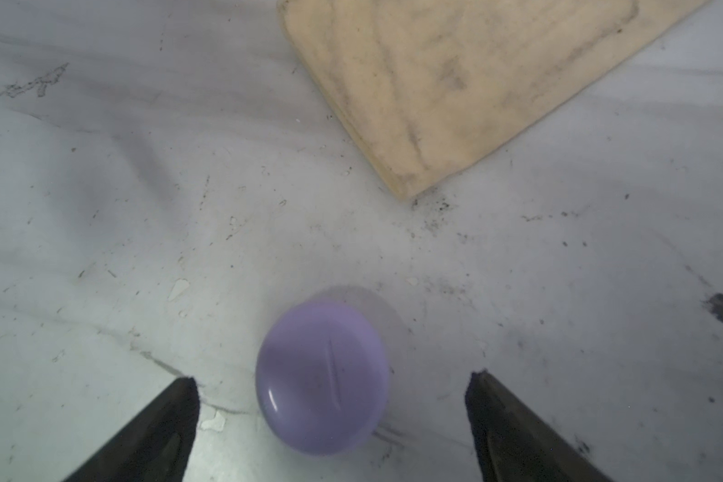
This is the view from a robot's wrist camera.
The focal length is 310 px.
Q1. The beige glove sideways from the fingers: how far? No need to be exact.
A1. right: 6 centimeters

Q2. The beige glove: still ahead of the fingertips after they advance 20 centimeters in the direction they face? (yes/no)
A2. no

